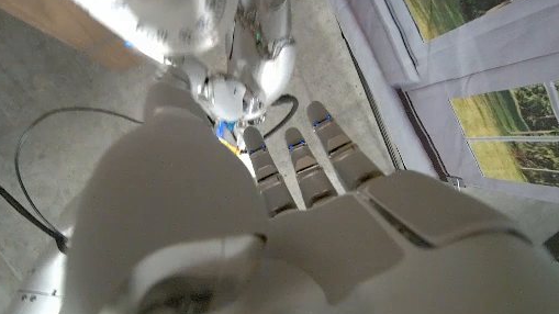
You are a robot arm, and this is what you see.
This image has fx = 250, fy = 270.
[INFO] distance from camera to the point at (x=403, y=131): 87.6 cm.
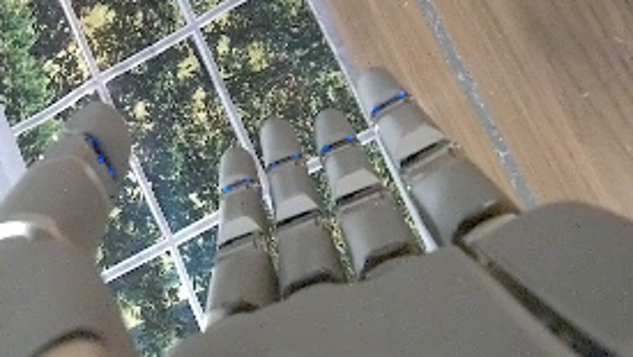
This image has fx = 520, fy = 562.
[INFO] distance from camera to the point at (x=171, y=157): 58.3 cm.
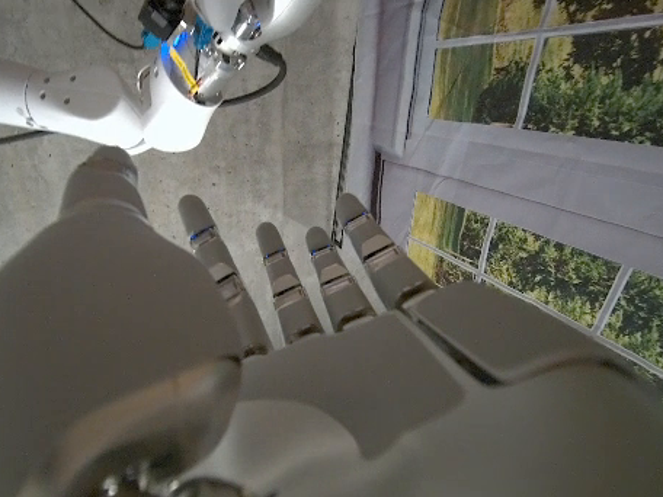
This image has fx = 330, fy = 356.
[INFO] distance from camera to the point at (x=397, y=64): 79.3 cm.
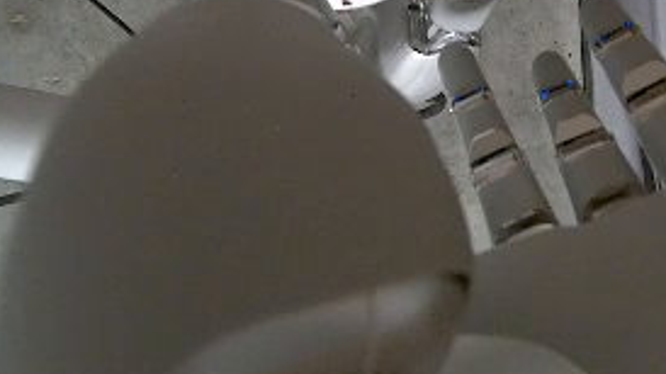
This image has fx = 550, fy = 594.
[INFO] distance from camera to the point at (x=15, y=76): 90.4 cm.
